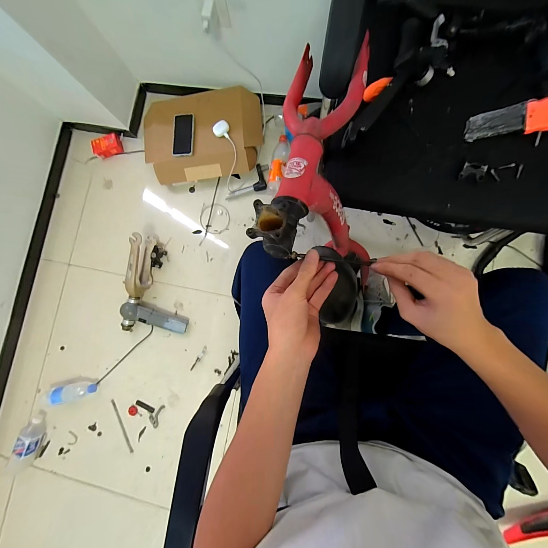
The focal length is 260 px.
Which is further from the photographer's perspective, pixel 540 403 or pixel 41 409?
pixel 41 409

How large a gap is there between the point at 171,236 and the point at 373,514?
1.005 m

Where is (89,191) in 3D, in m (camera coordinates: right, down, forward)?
(-0.776, -0.348, 1.103)

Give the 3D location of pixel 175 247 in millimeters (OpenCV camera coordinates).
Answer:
(-388, -104, 1037)

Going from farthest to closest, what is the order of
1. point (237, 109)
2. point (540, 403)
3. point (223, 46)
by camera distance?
1. point (237, 109)
2. point (223, 46)
3. point (540, 403)

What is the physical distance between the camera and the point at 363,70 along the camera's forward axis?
0.379m

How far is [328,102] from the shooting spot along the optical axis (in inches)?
16.78

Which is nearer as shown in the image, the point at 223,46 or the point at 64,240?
the point at 223,46

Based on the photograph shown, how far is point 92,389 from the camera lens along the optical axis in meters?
1.000

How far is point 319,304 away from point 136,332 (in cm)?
91.0

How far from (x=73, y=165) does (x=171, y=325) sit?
0.812 meters

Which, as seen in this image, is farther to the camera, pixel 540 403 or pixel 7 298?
pixel 7 298

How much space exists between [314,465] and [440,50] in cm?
69.1

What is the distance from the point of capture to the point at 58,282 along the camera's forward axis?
3.494ft

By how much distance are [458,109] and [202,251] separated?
857 mm

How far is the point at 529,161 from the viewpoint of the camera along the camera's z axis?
488mm

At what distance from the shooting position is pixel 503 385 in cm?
27.0

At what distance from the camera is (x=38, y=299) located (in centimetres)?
110.0

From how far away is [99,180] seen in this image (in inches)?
43.52

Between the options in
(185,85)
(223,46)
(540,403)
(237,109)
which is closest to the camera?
(540,403)

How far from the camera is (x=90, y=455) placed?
100.3 cm

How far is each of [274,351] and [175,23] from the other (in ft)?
3.841

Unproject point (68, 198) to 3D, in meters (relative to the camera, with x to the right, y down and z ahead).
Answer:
(-0.866, -0.320, 1.106)
